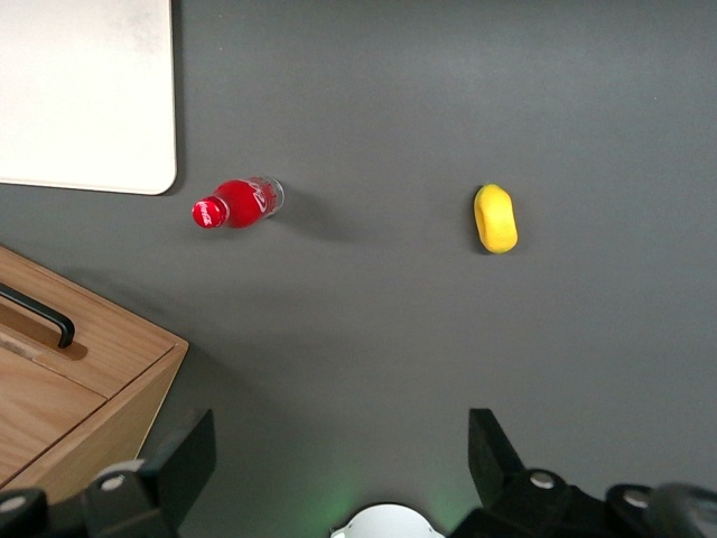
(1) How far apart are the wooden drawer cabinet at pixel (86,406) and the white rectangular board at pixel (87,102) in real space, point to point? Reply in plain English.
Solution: The segment joining the wooden drawer cabinet at pixel (86,406) and the white rectangular board at pixel (87,102) has a length of 36.9 cm.
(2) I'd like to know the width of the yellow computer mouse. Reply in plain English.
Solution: The span of the yellow computer mouse from edge to edge is 4.3 cm.
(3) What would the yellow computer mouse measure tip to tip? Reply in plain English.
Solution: The physical length of the yellow computer mouse comes to roughly 8.4 cm.
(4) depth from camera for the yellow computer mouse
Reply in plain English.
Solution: The yellow computer mouse sits 50.6 cm from the camera.
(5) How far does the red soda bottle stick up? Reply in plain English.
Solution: As it sits, the red soda bottle is 18.0 cm tall.
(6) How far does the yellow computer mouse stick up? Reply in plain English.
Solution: The yellow computer mouse stands 4.9 cm high.
